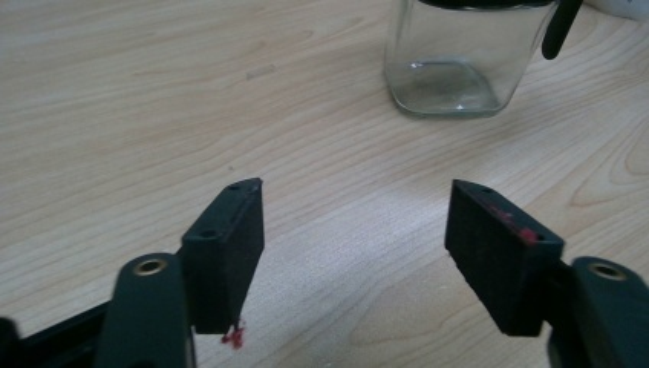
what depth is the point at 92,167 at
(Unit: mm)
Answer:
Approximately 178 millimetres.
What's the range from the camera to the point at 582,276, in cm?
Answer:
Approximately 6.1 centimetres.
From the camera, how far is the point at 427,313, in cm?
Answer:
Approximately 12.9 centimetres.
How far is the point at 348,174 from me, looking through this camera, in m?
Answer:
Approximately 0.175 metres.
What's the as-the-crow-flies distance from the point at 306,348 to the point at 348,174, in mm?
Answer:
Approximately 87 millimetres.
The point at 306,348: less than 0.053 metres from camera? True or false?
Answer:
False.
